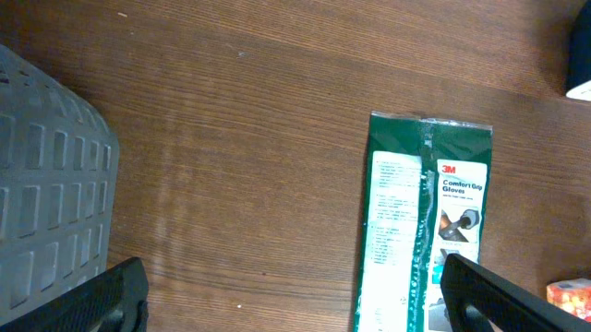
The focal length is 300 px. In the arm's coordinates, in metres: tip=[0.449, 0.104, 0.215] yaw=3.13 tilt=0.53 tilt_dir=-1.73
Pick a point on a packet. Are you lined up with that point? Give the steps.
Packet: pixel (429, 153)
Going straight down, the gripper lands at: (276, 212)
Gap right in the image ≈ 0.166 m
Gap up in the image ≈ 0.065 m
Image right, in the arm's axes = (cos(yaw), sin(yaw)) = (cos(3.13), sin(3.13)) = (-1.000, 0.012)
Image up, in the arm's axes = (-sin(yaw), cos(yaw)) = (-0.012, -1.000)
Move = gap right * image right + gap up * image up = 0.166 * (-1.000, 0.012) + 0.065 * (-0.012, -1.000) = (-0.167, -0.063) m
Goal = tip + move = (0.449, 0.104) + (-0.167, -0.063) = (0.282, 0.041) m
Distance to move = sqrt((-0.167)^2 + (-0.063)^2) = 0.178 m
Lined up (within 0.02 m)? 0.178 >= 0.02, so no
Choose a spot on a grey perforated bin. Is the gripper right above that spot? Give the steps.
Grey perforated bin: pixel (58, 139)
Going straight down, the gripper lands at: (276, 212)
Gap right in the image ≈ -0.149 m
Gap up in the image ≈ 0.057 m
Image right, in the arm's axes = (cos(yaw), sin(yaw)) = (cos(3.13), sin(3.13)) = (-1.000, 0.012)
Image up, in the arm's axes = (-sin(yaw), cos(yaw)) = (-0.012, -1.000)
Move = gap right * image right + gap up * image up = -0.149 * (-1.000, 0.012) + 0.057 * (-0.012, -1.000) = (0.148, -0.059) m
Goal = tip + move = (0.449, 0.104) + (0.148, -0.059) = (0.597, 0.045) m
Distance to move = sqrt(0.148^2 + (-0.059)^2) = 0.159 m
Lined up (within 0.02 m)? 0.159 >= 0.02, so no
